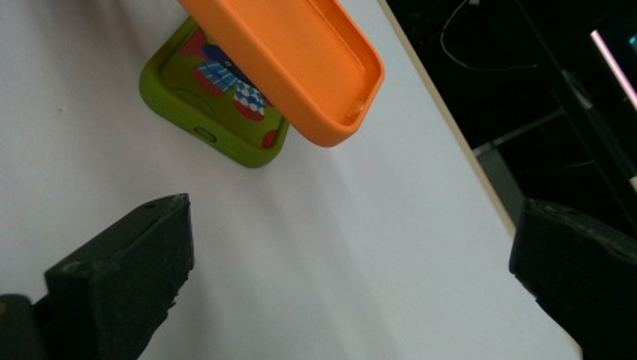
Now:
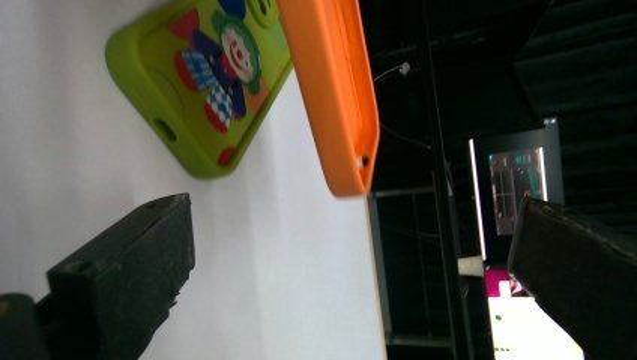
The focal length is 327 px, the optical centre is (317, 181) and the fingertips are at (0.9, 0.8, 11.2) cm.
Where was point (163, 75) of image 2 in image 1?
[186, 91]
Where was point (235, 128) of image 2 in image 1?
[271, 113]
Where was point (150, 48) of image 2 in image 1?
[169, 73]
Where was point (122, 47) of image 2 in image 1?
[146, 80]
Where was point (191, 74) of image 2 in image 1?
[212, 81]
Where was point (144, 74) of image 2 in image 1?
[169, 95]
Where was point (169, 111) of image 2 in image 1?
[201, 118]
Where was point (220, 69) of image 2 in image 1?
[239, 69]
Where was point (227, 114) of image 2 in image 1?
[258, 104]
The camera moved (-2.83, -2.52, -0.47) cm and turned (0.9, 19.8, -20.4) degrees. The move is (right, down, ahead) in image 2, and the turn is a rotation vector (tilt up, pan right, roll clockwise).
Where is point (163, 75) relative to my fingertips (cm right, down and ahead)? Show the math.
In image 1: (186, 91)
Lens distortion: small
With the camera's turn undone = (186, 91) rotated by (-0.9, -19.8, 20.4) degrees = (83, 7)
Disparity in x = 83 − 163 = -80 px
Pixels from centre = 83 − 317 = -234 px
Depth = (focal length × move right − pixels from centre × move ahead) / disparity = (327 × (-2.83) − (-234) × (-0.47)) / (-80) = (-925.41 − 109.98) / (-80) = -1035.39 / (-80) = 12.9 cm
Right of the camera = (x − centre x) × depth / focal length = (163 − 317) × 12.9 / 327 = -6.1 cm
Down from the camera = (y − centre y) × depth / focal length = (75 − 181) × 12.9 / 327 = -4.2 cm
From the fingertips = (right, down, depth) − fingertips = (-6.1, -4.2, 12.9) − (0.9, 0.8, 11.2) = (-7.0, -5.0, 1.7) cm
Between the fingers? no
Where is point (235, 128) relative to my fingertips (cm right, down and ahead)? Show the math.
In image 1: (271, 113)
Lens distortion: small
With the camera's turn undone = (271, 113) rotated by (-0.9, -19.8, 20.4) degrees = (178, 77)
Disparity in x = 178 − 235 = -57 px
Pixels from centre = 178 − 317 = -139 px
Depth = (focal length × move right − pixels from centre × move ahead) / disparity = (327 × (-2.83) − (-139) × (-0.47)) / (-57) = (-925.41 − 65.33) / (-57) = -990.74 / (-57) = 17.4 cm
Right of the camera = (x − centre x) × depth / focal length = (235 − 317) × 17.4 / 327 = -4.4 cm
Down from the camera = (y − centre y) × depth / focal length = (128 − 181) × 17.4 / 327 = -2.8 cm
From the fingertips = (right, down, depth) − fingertips = (-4.4, -2.8, 17.4) − (0.9, 0.8, 11.2) = (-5.3, -3.6, 6.2) cm
Between the fingers? no
